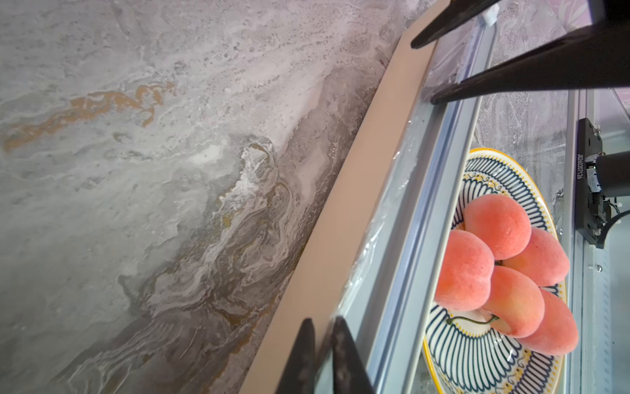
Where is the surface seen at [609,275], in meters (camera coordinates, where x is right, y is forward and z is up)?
(0.472, 0.379, -0.118)

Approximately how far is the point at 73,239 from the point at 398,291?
14.5 centimetres

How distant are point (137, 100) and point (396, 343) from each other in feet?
0.545

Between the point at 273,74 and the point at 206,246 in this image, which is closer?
the point at 206,246

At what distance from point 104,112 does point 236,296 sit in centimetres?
10.9

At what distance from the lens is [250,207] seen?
148 millimetres

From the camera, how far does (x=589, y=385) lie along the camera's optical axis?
1.014 ft

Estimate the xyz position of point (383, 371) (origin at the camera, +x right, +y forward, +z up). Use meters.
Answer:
(0.028, 0.102, -0.067)

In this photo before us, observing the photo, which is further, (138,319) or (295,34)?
(295,34)

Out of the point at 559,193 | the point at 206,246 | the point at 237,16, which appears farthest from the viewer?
the point at 559,193

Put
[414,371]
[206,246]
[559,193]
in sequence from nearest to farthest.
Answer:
1. [414,371]
2. [206,246]
3. [559,193]

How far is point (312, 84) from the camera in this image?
0.577 feet

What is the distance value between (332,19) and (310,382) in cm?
21.8

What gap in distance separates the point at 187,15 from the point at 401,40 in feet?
0.556

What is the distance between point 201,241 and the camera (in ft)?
0.442

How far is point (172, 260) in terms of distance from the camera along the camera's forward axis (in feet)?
0.420

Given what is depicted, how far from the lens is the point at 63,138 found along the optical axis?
11.5cm

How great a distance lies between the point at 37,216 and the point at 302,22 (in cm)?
18.1

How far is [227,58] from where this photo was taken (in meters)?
0.151

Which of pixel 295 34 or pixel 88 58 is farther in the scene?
pixel 295 34

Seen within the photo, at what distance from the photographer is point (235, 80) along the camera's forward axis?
152 mm

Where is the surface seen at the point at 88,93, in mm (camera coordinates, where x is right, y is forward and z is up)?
(-108, 120, 46)

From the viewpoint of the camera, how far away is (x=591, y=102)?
44.9cm
